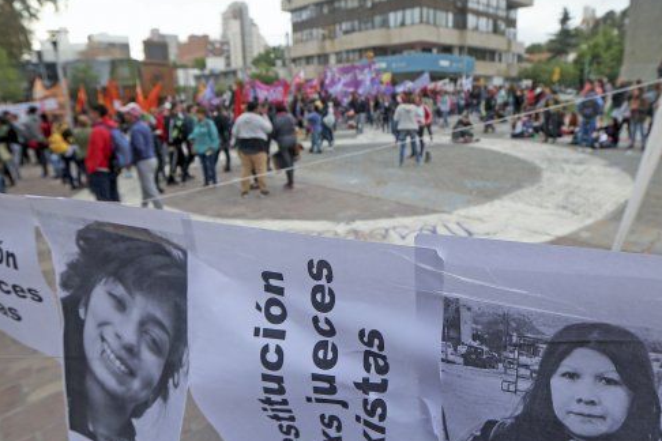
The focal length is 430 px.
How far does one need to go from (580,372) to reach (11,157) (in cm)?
1355

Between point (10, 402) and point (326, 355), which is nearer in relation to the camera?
point (326, 355)

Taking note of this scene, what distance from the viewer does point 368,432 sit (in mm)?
1400

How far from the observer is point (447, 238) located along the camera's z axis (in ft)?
3.90

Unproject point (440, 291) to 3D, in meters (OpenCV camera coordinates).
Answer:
(0.30, 0.19, 1.18)

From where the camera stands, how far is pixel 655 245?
16.2 feet

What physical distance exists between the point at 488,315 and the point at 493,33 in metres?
59.5

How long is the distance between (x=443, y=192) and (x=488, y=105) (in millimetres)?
16051

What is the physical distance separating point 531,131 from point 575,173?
252 inches

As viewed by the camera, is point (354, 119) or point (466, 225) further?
point (354, 119)

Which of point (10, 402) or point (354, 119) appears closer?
point (10, 402)

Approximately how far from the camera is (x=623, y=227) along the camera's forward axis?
14.8 feet

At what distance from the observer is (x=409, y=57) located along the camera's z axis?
4226 cm

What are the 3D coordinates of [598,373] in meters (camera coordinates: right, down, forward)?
(0.66, 0.38, 1.05)

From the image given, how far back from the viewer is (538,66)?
192ft

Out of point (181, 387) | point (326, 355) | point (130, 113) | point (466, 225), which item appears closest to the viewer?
point (326, 355)

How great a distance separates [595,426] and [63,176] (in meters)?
12.3

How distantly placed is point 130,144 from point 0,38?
24.9 m

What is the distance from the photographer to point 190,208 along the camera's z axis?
25.7 ft

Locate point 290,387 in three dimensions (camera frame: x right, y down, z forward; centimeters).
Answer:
(-13, 55, 150)

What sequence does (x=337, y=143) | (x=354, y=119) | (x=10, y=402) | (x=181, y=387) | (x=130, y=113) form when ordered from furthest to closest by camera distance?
(x=354, y=119), (x=337, y=143), (x=130, y=113), (x=10, y=402), (x=181, y=387)

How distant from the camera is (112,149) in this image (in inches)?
264

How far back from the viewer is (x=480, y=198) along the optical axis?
23.9 ft
